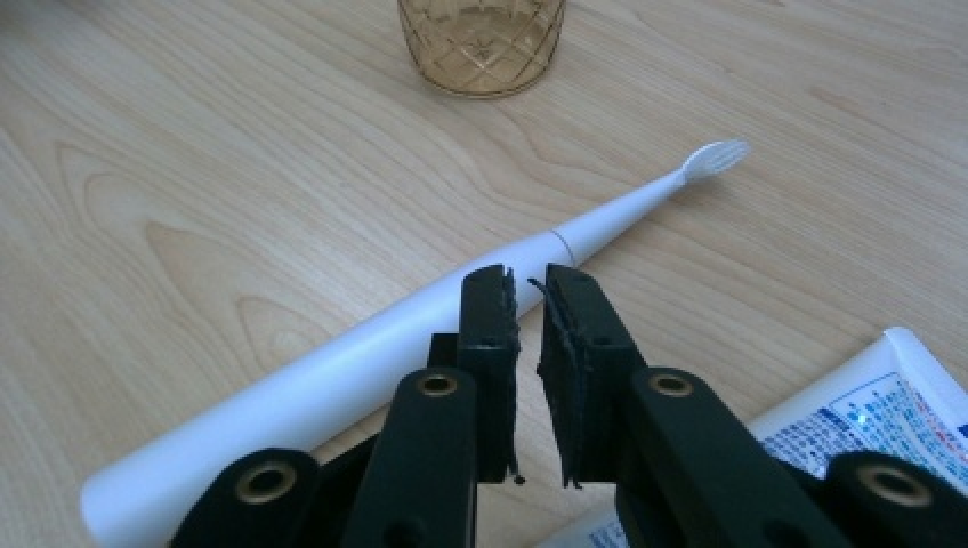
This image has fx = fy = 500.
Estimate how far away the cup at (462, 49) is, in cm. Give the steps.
Actual size ≈ 6.4 cm
Edge pixels: (409, 49), (555, 49)
Size in pixels = 555 - 409 = 146 px
Distance from the camera = focal length × actual size / size in pixels = 500 × 6.4 / 146 = 21.9 cm
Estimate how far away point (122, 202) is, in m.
0.20
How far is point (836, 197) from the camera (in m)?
0.19
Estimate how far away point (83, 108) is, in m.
0.23
